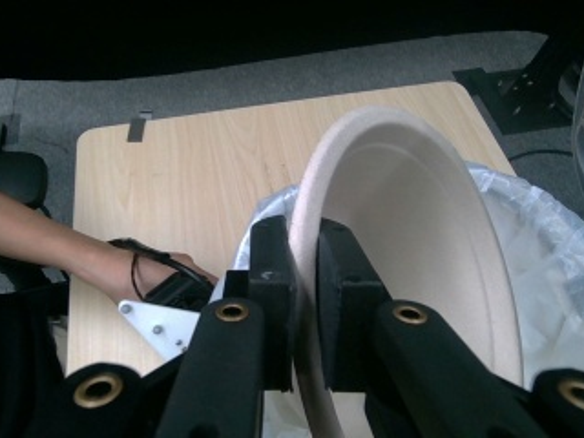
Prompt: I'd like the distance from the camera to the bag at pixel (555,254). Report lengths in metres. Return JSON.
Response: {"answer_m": 0.244}

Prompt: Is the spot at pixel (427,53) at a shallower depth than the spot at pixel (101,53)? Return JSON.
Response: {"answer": false}

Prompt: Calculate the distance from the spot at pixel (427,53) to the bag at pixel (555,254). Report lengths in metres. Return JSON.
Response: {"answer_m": 1.571}

